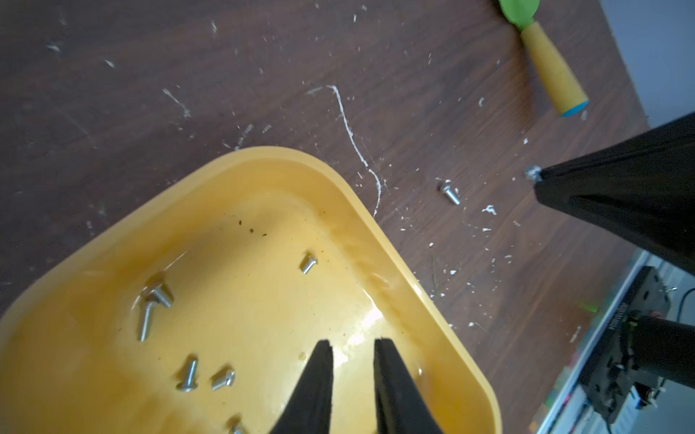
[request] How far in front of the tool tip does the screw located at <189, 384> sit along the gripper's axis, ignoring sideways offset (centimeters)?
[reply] Close to 3 centimeters.
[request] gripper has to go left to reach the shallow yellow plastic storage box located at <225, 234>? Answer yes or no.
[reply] yes
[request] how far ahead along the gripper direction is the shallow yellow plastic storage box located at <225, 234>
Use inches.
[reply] About 3 inches.
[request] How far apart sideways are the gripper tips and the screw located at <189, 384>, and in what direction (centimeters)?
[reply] 10 centimeters left or so.
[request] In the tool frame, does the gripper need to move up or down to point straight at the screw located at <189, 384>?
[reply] It's down in the gripper's frame.
